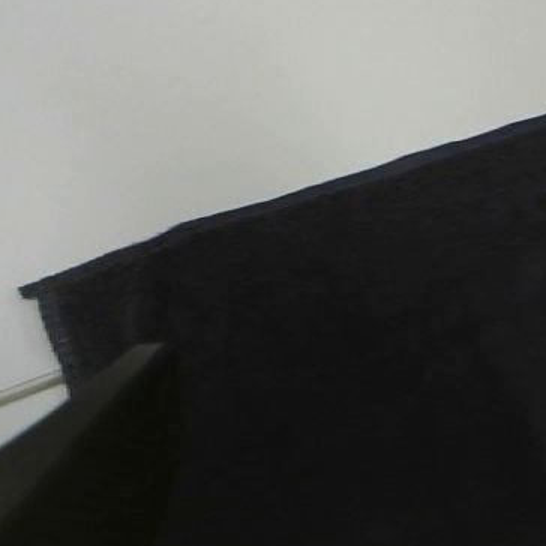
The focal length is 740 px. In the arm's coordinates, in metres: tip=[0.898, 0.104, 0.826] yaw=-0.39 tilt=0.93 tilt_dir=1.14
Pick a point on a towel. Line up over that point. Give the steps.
Towel: pixel (504, 321)
Where the gripper would land: (352, 507)
Offset right in the picture ≈ 0.047 m
Offset up in the picture ≈ 0.056 m
Picture right, in the arm's axes = (cos(yaw), sin(yaw)) = (cos(-0.39), sin(-0.39)) = (0.925, -0.380)
Picture up, in the arm's axes = (-sin(yaw), cos(yaw)) = (0.380, 0.925)
Move = offset right · picture right + offset up · picture up = 0.047 · (0.925, -0.380) + 0.056 · (0.380, 0.925) = (0.065, 0.034) m
Goal = tip + move = (0.898, 0.104) + (0.065, 0.034) = (0.963, 0.138) m
Distance to move = √(0.065² + 0.034²) = 0.073 m
Lined up before the move (within 0.02 m)? 0.073 ≥ 0.02, so no
